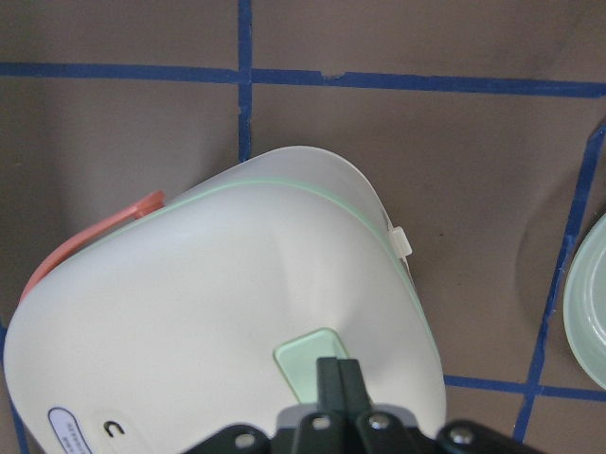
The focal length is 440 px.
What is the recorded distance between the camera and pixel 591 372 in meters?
0.325

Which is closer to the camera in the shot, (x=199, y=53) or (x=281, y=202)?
(x=281, y=202)

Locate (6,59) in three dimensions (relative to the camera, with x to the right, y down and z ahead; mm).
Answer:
(-228, -124, 326)

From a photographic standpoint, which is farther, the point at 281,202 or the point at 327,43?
the point at 327,43

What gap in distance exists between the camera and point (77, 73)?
1.062ft

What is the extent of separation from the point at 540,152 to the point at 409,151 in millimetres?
89

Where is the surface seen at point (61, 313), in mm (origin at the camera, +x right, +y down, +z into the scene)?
(-97, 35, 171)

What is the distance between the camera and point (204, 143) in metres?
0.330

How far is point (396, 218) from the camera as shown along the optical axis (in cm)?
33.2

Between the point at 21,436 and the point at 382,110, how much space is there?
48.8 centimetres

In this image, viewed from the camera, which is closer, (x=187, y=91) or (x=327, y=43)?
(x=327, y=43)

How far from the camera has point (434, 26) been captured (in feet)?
0.941

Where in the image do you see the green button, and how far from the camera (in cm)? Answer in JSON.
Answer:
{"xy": [309, 357], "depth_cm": 16.3}

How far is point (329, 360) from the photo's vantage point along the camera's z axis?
15.5 centimetres

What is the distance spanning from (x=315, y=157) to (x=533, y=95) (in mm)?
156

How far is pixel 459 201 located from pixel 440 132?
2.10 inches

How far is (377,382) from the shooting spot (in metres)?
0.167

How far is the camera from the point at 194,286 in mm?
162
